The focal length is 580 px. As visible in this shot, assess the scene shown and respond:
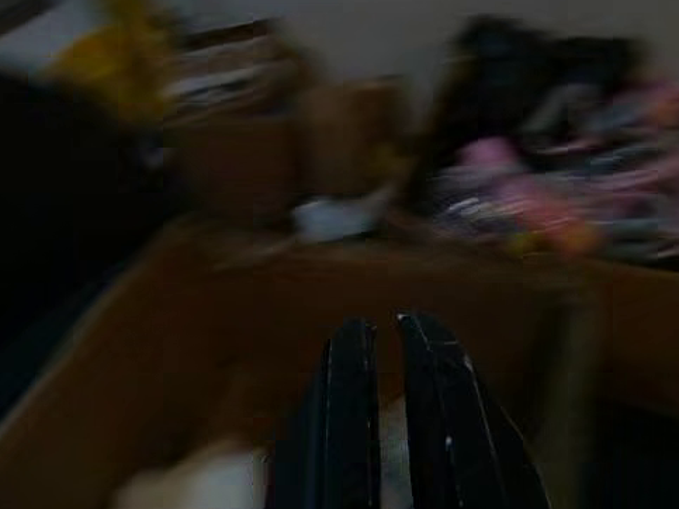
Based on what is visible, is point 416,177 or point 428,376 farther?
point 416,177

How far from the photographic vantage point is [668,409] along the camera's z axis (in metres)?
0.823

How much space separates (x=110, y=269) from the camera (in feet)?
1.462

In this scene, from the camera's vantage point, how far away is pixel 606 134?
740mm

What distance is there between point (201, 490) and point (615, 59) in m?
0.804

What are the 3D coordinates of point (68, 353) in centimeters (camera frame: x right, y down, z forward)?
(-17.8, 6.5, 38.0)

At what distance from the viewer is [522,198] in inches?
26.73

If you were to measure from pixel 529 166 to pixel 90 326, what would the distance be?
62.7cm

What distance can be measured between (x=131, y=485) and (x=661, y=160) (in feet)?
2.231

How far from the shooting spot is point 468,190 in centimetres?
71.0

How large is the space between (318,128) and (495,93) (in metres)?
0.311

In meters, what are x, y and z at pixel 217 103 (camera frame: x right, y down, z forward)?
(-0.215, -0.267, 1.025)

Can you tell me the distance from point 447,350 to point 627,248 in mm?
671

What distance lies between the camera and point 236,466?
42.6 centimetres

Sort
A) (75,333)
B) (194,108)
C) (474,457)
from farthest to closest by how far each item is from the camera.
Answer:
(194,108) > (75,333) > (474,457)

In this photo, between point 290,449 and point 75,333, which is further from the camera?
point 75,333

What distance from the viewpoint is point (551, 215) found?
67.5 cm

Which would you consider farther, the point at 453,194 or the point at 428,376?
the point at 453,194

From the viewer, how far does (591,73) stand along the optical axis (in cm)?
83.0

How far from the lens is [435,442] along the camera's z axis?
7.4cm

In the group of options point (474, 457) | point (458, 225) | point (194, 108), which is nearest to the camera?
point (474, 457)

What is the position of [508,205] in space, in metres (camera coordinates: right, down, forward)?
(0.198, -0.057, 0.673)
